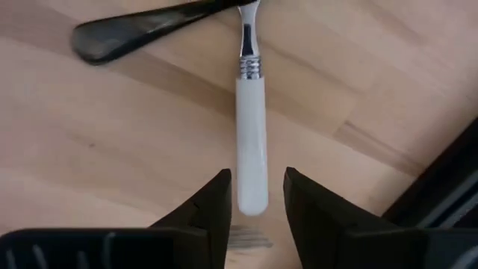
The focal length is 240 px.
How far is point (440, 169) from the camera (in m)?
0.142
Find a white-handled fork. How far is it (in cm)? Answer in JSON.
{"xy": [252, 142], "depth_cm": 12.4}
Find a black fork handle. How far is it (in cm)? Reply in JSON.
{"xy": [150, 30], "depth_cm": 10.5}
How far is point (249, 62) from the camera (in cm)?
11.1
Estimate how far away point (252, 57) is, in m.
0.110
